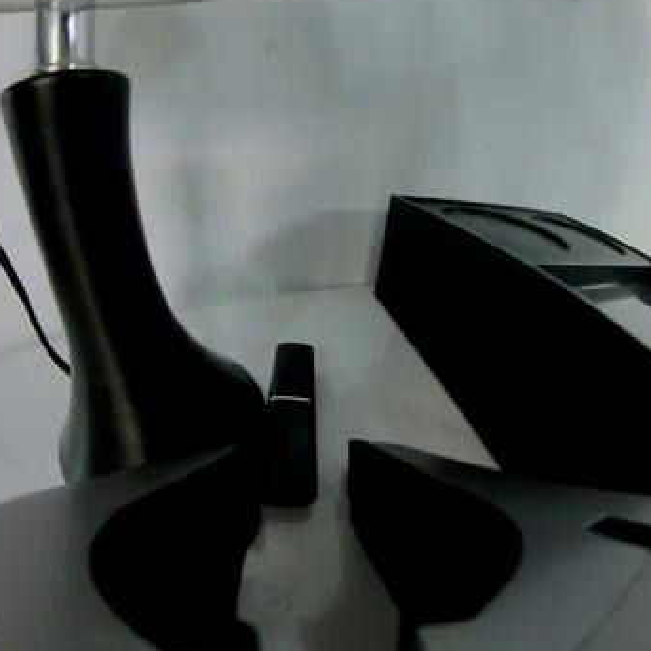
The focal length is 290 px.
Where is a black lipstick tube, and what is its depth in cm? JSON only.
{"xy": [292, 414], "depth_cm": 11.3}
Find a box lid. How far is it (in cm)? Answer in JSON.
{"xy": [556, 341], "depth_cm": 8.2}
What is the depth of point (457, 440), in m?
0.118
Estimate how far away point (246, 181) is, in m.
0.183
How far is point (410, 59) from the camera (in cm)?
15.9
